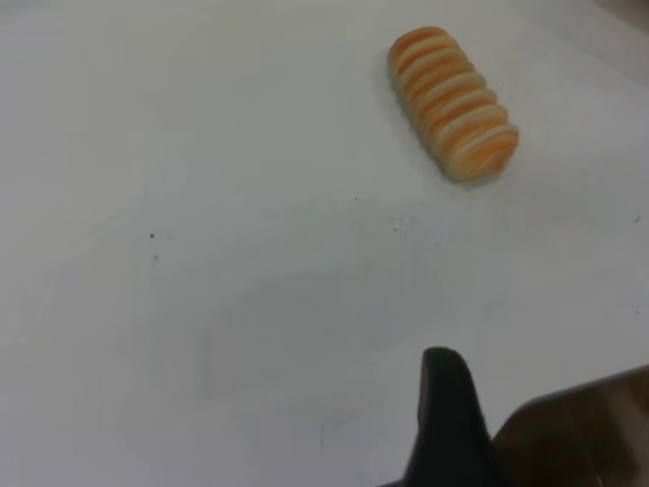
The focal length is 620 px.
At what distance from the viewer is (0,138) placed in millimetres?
520

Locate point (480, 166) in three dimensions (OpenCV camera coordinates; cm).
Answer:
(10.5, -5.9, 44.1)

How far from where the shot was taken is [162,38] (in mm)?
573

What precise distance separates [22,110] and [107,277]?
192mm

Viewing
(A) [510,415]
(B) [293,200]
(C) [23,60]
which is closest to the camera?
(A) [510,415]

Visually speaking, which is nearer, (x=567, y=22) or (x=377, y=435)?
(x=377, y=435)

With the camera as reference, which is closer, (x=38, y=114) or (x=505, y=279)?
(x=505, y=279)

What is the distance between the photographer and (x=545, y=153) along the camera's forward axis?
1.554ft

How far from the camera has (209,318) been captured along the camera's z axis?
0.43 m

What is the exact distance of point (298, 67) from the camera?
1.784ft

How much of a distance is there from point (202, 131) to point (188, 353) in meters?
0.20

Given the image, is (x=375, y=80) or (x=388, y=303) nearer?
(x=388, y=303)

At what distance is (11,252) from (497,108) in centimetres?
37.1

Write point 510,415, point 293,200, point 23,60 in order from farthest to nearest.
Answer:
1. point 23,60
2. point 293,200
3. point 510,415

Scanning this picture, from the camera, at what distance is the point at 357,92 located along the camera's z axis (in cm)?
52.3

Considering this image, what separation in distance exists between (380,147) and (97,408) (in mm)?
278

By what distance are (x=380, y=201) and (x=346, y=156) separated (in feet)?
0.17

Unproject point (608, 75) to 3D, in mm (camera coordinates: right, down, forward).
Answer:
(225, -142, 509)

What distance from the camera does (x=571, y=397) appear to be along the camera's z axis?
0.39 meters

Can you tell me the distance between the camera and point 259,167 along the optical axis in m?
0.49

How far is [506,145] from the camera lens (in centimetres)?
43.9

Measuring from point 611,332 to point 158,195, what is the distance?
0.34 metres

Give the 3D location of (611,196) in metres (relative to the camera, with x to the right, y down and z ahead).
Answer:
(0.201, -0.039, 0.450)
